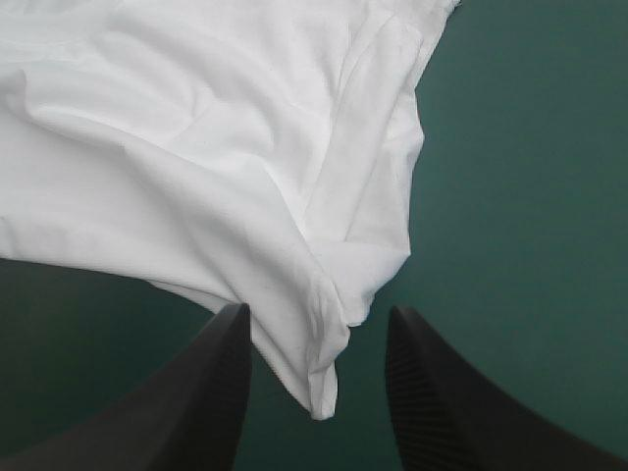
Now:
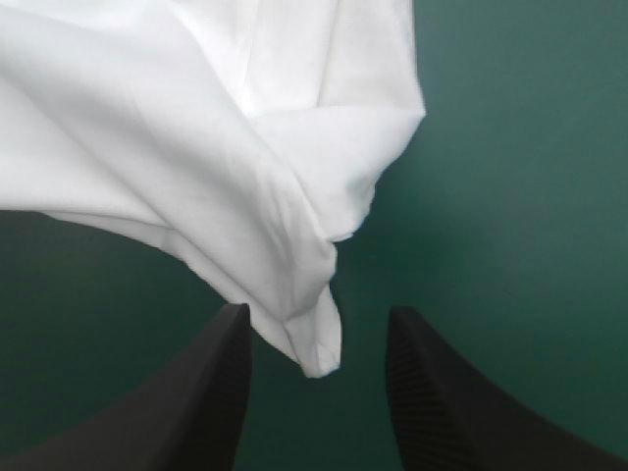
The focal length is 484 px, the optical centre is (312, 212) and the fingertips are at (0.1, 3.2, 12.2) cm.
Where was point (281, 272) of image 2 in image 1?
[311, 342]
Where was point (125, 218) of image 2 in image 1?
[209, 293]
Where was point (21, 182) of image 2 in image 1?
[142, 258]
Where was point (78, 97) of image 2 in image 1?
[206, 215]
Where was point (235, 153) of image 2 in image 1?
[300, 264]
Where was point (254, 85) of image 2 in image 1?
[309, 221]
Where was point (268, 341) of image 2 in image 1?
[289, 392]
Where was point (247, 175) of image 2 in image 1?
[305, 278]
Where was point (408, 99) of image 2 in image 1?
[401, 243]
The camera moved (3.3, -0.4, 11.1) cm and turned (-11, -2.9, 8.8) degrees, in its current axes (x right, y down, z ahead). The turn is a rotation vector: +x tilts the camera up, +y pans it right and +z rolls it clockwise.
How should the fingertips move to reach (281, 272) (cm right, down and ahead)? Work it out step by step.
Match in image 1: (311, 342)
Lens distortion: small
Without the rotation = (311, 342) rotated by (11, 2.9, -8.8) degrees = (347, 243)
Disparity in x = 347 - 281 = 66 px
Pixels from centre = 347 - 312 = 35 px
Depth = (focal length * move right - pixels from centre * move ahead) / disparity = (484 * 3.3 - 35 * 11.1) / 66 = (1597.2 - 388.5) / 66 = 1208.7 / 66 = 18.3 cm
Right of the camera = (x - centre x) * depth / focal length = (281 - 312) * 18.3 / 484 = -1.2 cm
Down from the camera = (y - centre y) * depth / focal length = (272 - 212) * 18.3 / 484 = 2.3 cm
Offset = (right, down, depth) - fingertips = (-1.2, 2.3, 18.3) - (0.1, 3.2, 12.2) = (-1.3, -0.9, 6.1) cm
Between the fingers? no
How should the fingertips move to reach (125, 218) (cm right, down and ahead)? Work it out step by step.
Match in image 1: (209, 293)
Lens distortion: small
Without the rotation = (209, 293) rotated by (11, 2.9, -8.8) degrees = (242, 212)
Disparity in x = 242 - 125 = 117 px
Pixels from centre = 242 - 312 = -70 px
Depth = (focal length * move right - pixels from centre * move ahead) / disparity = (484 * 3.3 - (-70) * 11.1) / 117 = (1597.2 - (-777)) / 117 = 2374.2 / 117 = 20.3 cm
Right of the camera = (x - centre x) * depth / focal length = (125 - 312) * 20.3 / 484 = -7.8 cm
Down from the camera = (y - centre y) * depth / focal length = (218 - 212) * 20.3 / 484 = 0.3 cm
Offset = (right, down, depth) - fingertips = (-7.8, 0.3, 20.3) - (0.1, 3.2, 12.2) = (-7.9, -2.9, 8.1) cm
Between the fingers? no
